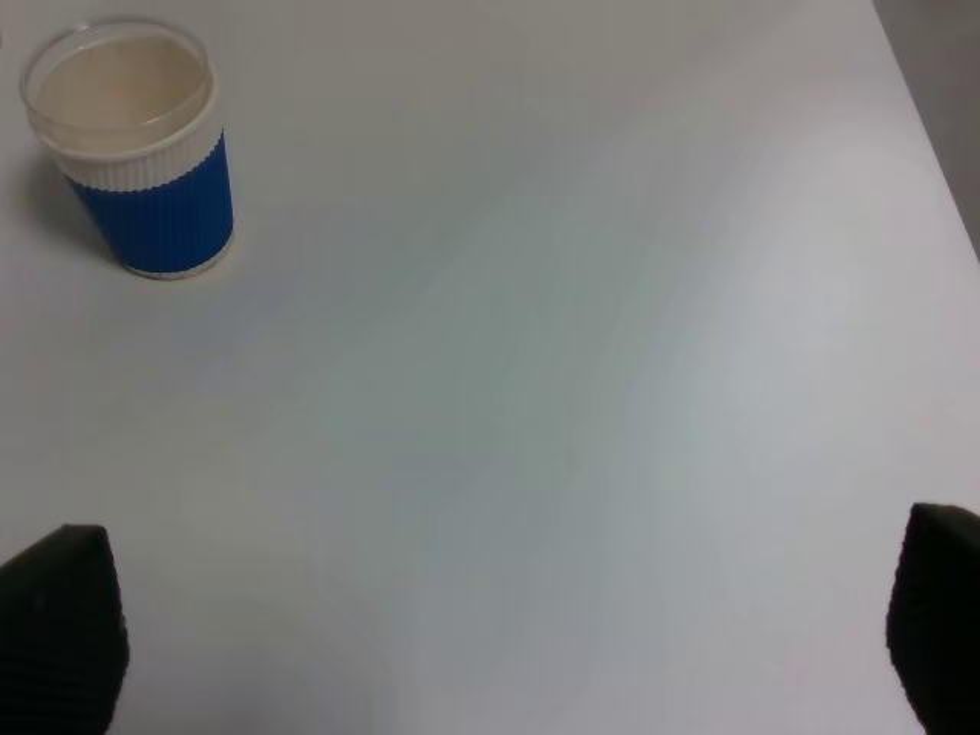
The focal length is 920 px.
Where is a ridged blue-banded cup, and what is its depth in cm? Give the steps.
Pixel: (120, 92)
Edge pixels: (69, 183), (219, 108)
Apparent size = sqrt((219 - 69)**2 + (183 - 108)**2) = 168 px
True size ~ 6.8 cm
Distance = focal length * true size / apparent size = 920 * 6.8 / 168 = 37.2 cm
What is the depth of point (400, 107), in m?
0.514
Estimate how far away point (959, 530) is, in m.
0.111
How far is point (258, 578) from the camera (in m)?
0.350
